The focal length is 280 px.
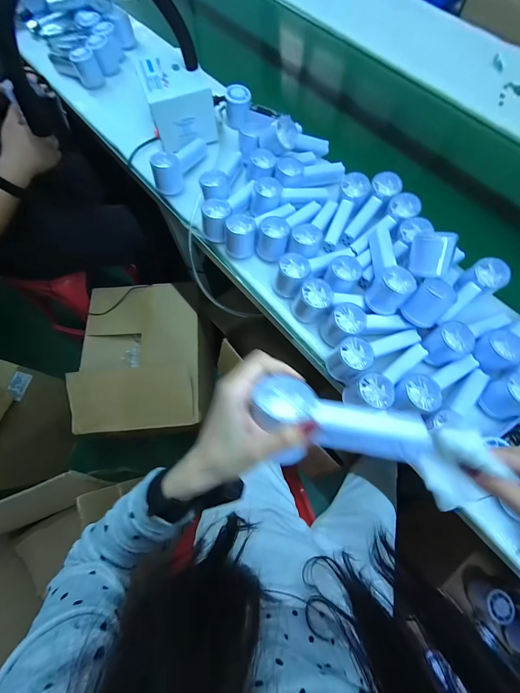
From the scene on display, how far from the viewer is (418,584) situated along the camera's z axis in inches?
26.01

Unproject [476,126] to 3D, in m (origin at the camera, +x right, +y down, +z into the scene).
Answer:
(0.591, -0.599, 0.754)

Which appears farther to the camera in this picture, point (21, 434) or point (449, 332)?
point (21, 434)

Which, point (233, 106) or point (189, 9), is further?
point (189, 9)

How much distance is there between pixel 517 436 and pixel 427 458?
0.244m

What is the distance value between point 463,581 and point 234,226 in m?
0.897

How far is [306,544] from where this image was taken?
47.0 cm

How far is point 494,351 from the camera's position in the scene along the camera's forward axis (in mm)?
407

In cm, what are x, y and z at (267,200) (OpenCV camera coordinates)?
(1.4, -28.2, 53.3)

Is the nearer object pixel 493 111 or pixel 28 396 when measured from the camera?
pixel 493 111

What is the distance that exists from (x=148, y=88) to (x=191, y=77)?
0.294 feet

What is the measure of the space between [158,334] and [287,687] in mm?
852

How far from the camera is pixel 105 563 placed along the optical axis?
27.6 cm

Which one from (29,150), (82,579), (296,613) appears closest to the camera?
(82,579)

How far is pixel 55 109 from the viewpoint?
1.764 ft

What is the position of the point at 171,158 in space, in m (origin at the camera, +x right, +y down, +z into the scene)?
(-0.176, -0.371, 0.547)

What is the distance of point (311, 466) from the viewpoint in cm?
100.6

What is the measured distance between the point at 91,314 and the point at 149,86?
2.076 ft

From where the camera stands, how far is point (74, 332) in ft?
3.990

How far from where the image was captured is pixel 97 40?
0.678 meters

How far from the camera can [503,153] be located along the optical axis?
71.0 cm

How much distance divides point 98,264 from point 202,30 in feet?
3.558

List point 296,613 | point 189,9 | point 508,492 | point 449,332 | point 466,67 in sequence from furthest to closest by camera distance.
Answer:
point 189,9
point 466,67
point 449,332
point 296,613
point 508,492
